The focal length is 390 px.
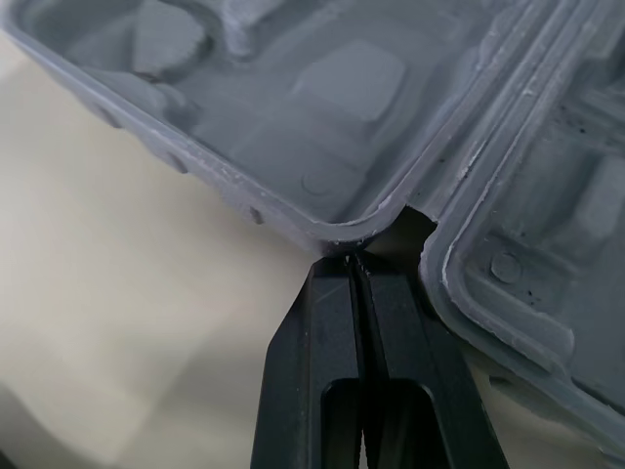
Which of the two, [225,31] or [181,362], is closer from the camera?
[181,362]

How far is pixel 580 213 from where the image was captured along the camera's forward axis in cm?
9.5

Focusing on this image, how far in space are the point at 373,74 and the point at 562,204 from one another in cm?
6.6

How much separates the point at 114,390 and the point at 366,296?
65 millimetres

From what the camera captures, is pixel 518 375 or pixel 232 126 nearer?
pixel 518 375

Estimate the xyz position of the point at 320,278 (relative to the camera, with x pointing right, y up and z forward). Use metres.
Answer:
(0.002, -0.009, 0.070)

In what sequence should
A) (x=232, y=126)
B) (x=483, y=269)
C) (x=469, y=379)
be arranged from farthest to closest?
(x=232, y=126) → (x=483, y=269) → (x=469, y=379)

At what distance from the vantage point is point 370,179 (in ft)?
0.341

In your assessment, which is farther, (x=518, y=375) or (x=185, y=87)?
(x=185, y=87)

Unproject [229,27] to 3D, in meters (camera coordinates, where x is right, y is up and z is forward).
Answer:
(-0.025, 0.065, 0.122)

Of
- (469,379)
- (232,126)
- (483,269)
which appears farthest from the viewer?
(232,126)

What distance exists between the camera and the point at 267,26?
124 millimetres

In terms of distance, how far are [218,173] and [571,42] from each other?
0.353 feet

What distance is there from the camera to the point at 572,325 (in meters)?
0.087

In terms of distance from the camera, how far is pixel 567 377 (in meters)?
0.070

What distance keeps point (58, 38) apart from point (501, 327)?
12.9 cm

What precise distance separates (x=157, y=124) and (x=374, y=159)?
0.188 feet

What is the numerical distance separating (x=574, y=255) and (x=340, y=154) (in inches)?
2.53

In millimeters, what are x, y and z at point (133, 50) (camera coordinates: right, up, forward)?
(-50, 51, 109)

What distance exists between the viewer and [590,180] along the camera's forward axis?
0.101 meters

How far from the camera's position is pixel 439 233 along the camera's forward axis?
0.078 m

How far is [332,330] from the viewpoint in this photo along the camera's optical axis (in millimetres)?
62

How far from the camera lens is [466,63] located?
122 millimetres
